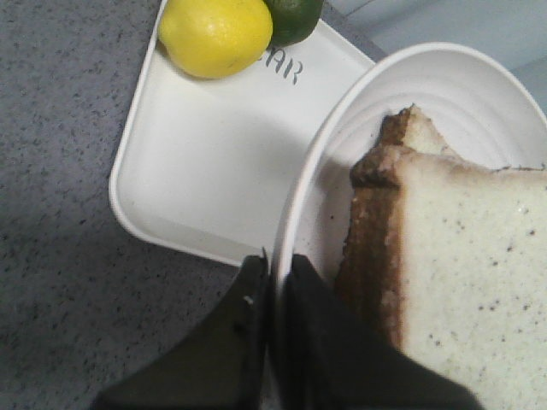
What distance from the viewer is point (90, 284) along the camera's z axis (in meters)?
0.237

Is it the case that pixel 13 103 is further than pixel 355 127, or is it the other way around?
pixel 13 103

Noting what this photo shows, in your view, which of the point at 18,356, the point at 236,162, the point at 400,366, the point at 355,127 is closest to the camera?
the point at 400,366

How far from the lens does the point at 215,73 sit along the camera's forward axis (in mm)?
301

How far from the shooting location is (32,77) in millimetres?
248

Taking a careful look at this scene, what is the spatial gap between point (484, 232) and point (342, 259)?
0.157ft

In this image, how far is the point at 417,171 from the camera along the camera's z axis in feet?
0.431

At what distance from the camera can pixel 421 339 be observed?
4.89 inches

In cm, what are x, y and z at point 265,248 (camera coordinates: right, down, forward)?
(-0.7, 4.8, 31.8)

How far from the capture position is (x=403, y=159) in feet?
0.429

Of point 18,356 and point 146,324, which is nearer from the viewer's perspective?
point 18,356

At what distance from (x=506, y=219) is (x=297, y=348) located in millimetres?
92

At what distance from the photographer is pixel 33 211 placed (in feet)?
0.752

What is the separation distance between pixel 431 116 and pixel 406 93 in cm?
2.1

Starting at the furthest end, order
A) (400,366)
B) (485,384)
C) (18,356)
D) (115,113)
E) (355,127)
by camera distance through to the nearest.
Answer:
(115,113) → (18,356) → (355,127) → (485,384) → (400,366)

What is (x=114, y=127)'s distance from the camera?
27.2cm

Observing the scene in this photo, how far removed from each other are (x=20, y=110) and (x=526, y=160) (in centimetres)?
26.8

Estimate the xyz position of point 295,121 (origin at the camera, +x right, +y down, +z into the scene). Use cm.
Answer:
(1.9, -6.0, 38.7)

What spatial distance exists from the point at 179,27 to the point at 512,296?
9.56 inches

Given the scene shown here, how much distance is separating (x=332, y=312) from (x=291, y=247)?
2.8cm

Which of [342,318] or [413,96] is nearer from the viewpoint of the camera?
[342,318]

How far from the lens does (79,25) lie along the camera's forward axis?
0.276 m

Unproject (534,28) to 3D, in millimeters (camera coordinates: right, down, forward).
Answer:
(316, -191, 513)
